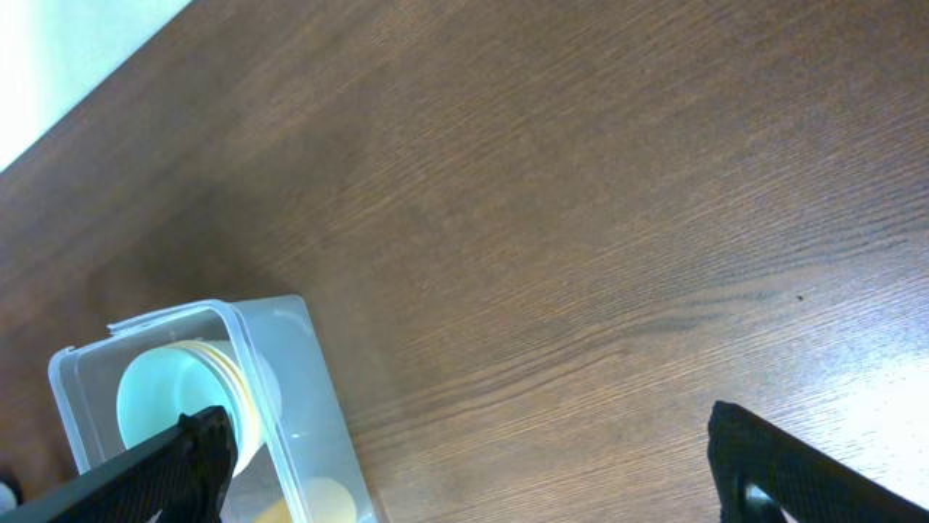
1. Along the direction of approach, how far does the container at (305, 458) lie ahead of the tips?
6.8 inches forward.
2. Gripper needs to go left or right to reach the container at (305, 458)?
Easy: left.
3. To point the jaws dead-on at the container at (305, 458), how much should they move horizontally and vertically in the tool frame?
Go 4.4 inches left and 7.7 inches down.
